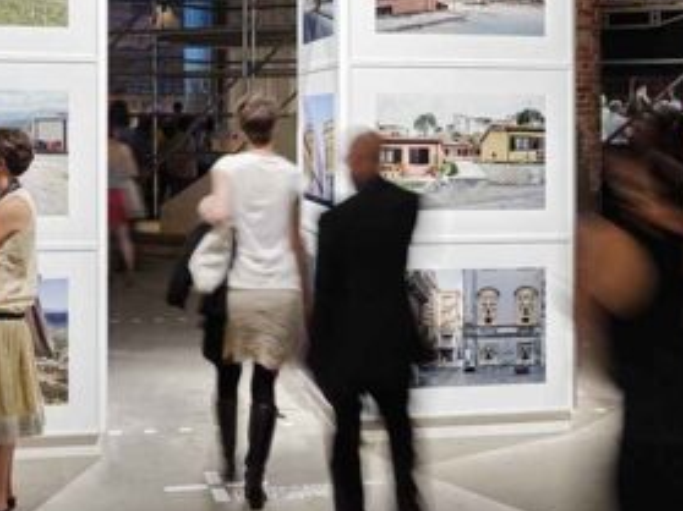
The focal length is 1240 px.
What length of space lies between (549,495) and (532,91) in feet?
6.67

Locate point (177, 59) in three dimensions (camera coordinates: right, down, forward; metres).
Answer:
(-2.16, -2.58, 16.18)

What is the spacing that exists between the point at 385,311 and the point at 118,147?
17.5 ft

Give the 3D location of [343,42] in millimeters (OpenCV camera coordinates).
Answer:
(11, -1022, 5889)

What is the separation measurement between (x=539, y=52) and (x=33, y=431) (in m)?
3.07

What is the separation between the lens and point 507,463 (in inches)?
223

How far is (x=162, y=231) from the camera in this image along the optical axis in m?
14.0

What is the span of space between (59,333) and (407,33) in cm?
216

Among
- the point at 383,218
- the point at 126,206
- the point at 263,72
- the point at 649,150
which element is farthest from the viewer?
the point at 263,72

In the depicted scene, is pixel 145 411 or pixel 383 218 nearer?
pixel 383 218

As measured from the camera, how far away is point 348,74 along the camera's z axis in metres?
5.88

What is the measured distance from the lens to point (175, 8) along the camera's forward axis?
55.0 feet

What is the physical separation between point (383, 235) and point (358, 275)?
0.48 ft

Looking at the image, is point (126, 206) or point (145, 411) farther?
point (126, 206)

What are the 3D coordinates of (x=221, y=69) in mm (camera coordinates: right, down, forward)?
(-1525, -2365, 15599)

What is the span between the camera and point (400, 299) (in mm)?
4018

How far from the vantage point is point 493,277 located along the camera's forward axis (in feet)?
20.3

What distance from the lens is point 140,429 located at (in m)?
6.19

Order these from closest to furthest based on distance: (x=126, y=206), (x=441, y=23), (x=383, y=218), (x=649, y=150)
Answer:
1. (x=649, y=150)
2. (x=383, y=218)
3. (x=441, y=23)
4. (x=126, y=206)

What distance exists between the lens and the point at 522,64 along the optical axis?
20.1 feet

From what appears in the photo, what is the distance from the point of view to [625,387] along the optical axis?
295 cm

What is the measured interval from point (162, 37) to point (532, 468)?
448 inches

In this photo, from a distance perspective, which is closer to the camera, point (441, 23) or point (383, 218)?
point (383, 218)
